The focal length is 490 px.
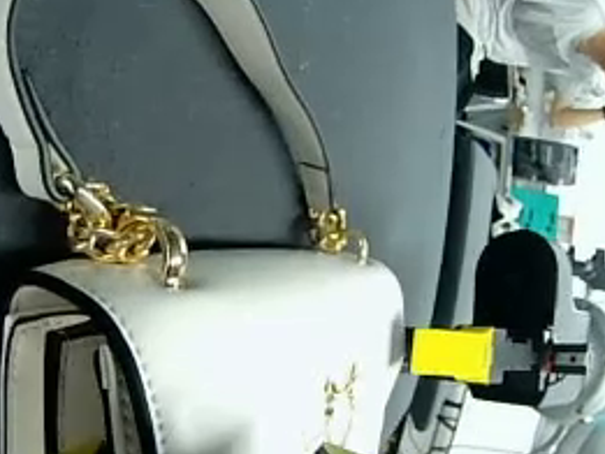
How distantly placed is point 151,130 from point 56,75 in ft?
0.130

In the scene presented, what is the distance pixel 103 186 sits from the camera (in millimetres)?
127

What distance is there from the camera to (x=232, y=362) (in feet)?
0.368

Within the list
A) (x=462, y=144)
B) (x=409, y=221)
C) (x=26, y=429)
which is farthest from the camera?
(x=462, y=144)

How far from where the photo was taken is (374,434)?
213 millimetres

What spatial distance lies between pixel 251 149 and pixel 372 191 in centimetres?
17.4

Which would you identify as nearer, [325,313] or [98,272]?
[98,272]

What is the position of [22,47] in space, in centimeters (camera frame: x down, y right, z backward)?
(-4.6, -6.6, -10.0)

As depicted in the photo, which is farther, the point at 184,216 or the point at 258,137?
the point at 258,137

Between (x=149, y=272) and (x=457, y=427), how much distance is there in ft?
16.878

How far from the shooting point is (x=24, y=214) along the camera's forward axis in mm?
108

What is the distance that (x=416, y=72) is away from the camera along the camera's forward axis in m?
0.453

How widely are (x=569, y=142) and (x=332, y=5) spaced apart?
196.96 inches

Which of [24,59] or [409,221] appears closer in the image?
[24,59]

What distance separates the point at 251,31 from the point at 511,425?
16.331 ft

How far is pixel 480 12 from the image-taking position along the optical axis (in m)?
1.493

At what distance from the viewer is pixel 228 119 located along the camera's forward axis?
18.3 cm

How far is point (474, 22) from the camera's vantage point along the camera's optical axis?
4.893ft

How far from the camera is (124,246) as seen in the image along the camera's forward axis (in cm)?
11.4

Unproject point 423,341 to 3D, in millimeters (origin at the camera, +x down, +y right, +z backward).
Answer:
(61, 67, -259)

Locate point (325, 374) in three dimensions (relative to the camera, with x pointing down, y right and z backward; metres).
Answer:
(0.049, 0.009, -0.159)

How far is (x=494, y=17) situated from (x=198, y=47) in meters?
1.656

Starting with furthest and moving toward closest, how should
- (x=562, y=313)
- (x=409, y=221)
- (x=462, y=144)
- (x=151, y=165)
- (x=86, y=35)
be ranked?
(x=462, y=144) → (x=409, y=221) → (x=562, y=313) → (x=151, y=165) → (x=86, y=35)
